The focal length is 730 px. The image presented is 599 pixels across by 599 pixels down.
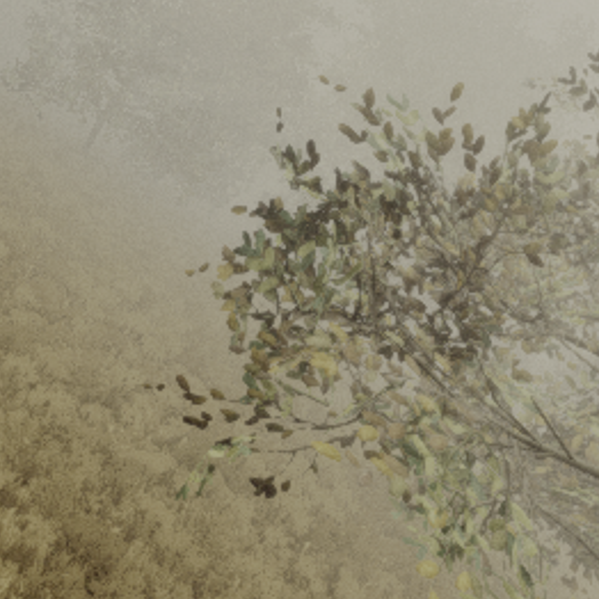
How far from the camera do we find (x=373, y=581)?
11164mm

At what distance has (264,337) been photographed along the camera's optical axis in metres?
6.49

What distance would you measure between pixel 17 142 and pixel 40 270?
35.8ft

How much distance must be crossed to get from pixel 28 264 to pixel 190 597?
310 inches

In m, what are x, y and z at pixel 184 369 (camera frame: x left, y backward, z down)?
(2.17, -13.63, 1.21)

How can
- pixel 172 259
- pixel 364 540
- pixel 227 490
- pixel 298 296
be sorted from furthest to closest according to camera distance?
pixel 172 259 → pixel 364 540 → pixel 227 490 → pixel 298 296

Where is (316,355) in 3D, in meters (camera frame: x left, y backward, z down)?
(-0.10, -6.04, 0.40)

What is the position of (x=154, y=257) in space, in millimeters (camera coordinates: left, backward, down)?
(4421, -21804, -1316)

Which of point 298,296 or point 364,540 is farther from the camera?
point 364,540

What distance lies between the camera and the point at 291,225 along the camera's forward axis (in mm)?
6442

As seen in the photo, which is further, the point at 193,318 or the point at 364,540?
the point at 193,318

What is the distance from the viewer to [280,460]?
1276cm

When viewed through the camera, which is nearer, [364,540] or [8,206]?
[364,540]

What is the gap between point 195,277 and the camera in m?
24.0

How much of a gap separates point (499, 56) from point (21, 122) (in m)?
23.3

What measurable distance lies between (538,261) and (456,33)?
101ft

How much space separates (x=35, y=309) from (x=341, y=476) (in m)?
6.17

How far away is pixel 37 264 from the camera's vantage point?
13.9m

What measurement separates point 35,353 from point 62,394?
688 mm

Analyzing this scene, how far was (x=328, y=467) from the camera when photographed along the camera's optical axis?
1453 centimetres

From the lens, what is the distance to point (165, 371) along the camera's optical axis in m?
13.2

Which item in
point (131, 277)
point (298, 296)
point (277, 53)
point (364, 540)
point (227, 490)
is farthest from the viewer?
point (277, 53)
